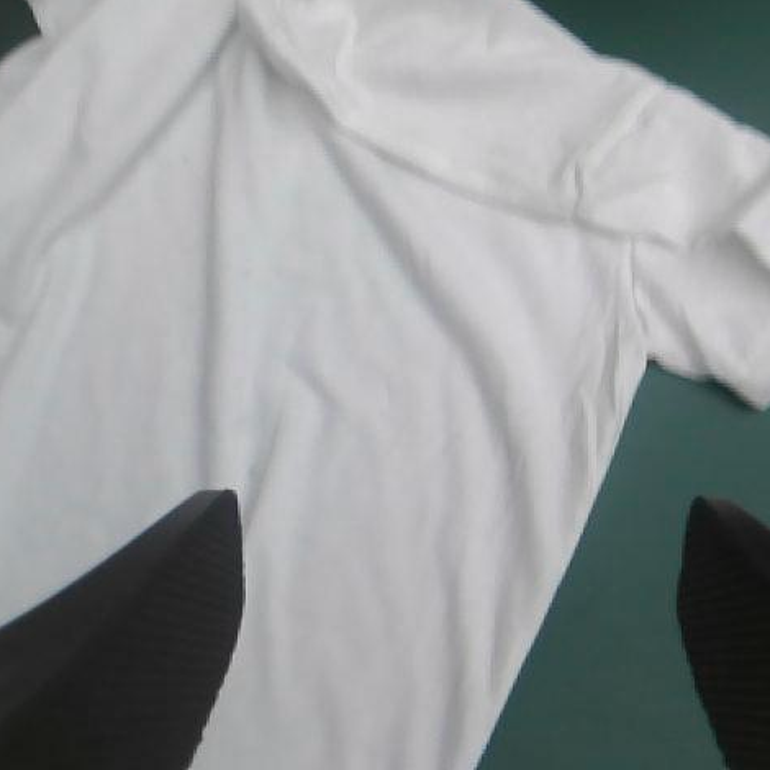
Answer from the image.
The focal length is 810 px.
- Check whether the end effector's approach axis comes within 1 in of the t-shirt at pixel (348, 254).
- Nope
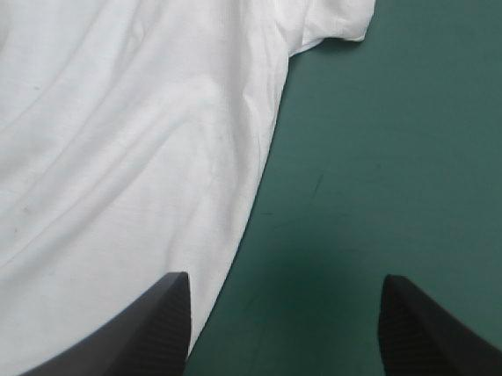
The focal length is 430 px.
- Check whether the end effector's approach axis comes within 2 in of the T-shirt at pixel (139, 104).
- Nope
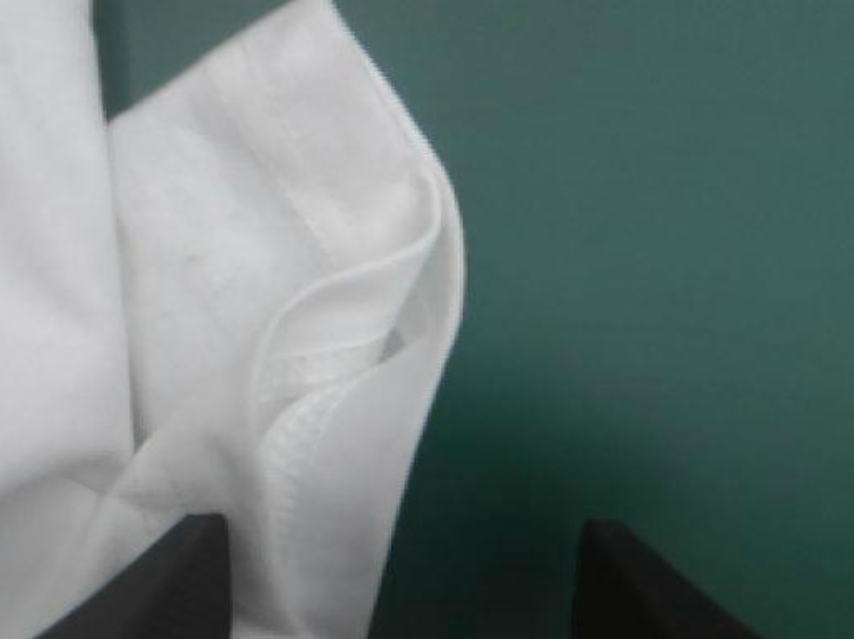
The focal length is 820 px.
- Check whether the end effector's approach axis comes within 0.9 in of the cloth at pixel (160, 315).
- Nope
